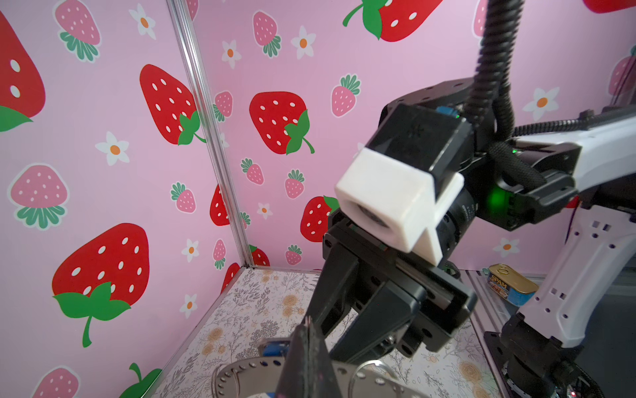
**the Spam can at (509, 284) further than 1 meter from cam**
No.

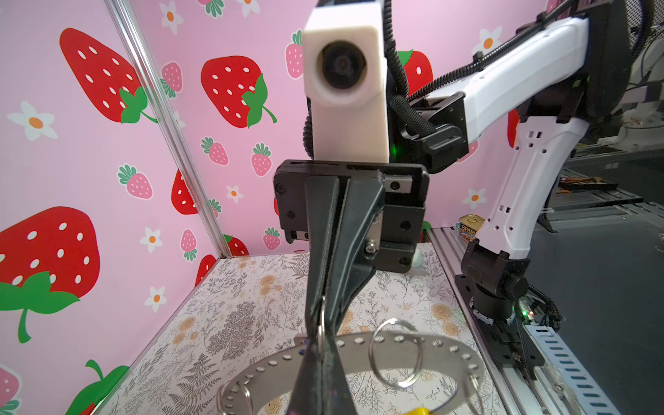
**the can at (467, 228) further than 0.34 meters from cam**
Yes.

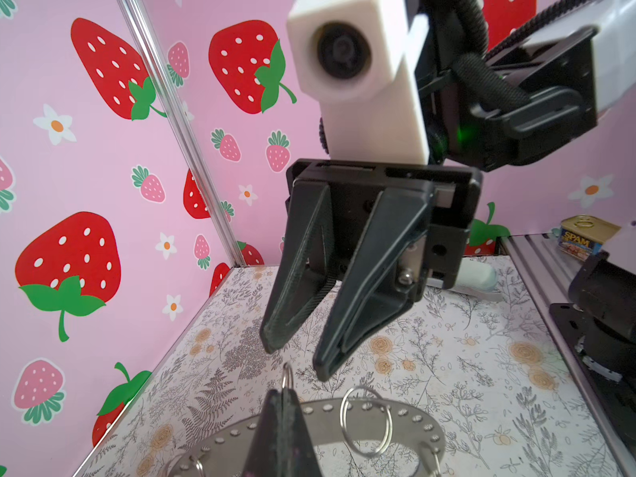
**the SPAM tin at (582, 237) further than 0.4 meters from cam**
Yes.

